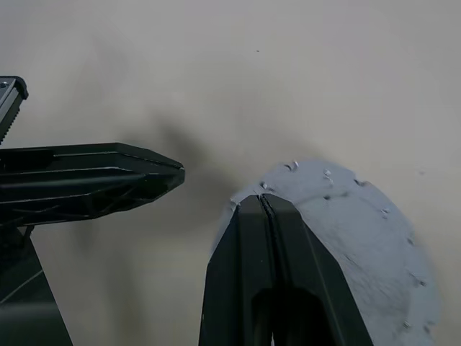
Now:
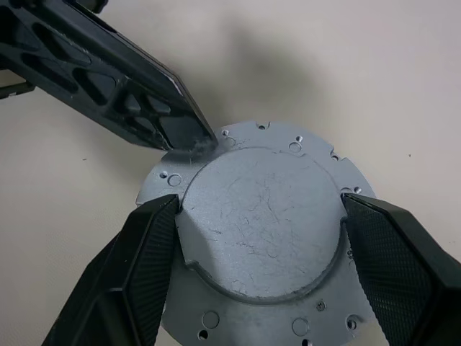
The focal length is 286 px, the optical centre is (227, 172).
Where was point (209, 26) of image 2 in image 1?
[249, 94]
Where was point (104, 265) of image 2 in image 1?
on the gripper
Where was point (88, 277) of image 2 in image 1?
on the gripper
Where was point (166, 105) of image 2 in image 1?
moved
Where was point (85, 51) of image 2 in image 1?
moved
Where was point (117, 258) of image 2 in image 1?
on the gripper
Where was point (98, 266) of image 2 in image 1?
on the gripper
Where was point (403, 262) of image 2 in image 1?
on the gripper
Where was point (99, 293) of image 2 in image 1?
on the gripper
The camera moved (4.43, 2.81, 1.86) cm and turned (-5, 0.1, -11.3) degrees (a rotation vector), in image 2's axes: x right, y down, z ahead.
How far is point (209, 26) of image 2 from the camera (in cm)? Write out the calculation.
Match in image 1: (249, 94)
Lens distortion: small
Corrected for the turn = (249, 94) rotated by (5, -0.1, 11.3) degrees = (267, 73)
Shift in x = 267 − 209 = 58 px
Pixels from centre = 267 − 227 = 40 px
Depth = (focal length × move right − pixels from centre × move ahead) / shift = (286 × 4.43 − 40 × 1.86) / 58 = (1266.98 − 74.4) / 58 = 1192.58 / 58 = 20.6 cm
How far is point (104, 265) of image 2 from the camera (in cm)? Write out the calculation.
Match in image 1: it moves with the camera, so can't triangulate
Depth ≈ 6.2 cm
